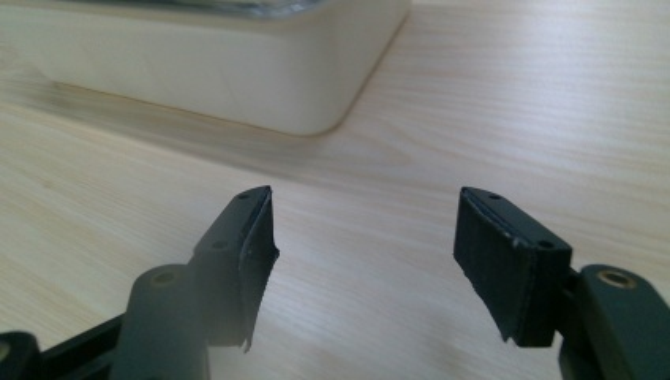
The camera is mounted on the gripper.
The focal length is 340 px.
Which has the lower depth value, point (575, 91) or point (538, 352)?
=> Point (538, 352).
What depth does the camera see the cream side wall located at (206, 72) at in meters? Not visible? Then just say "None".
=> 0.188 meters.
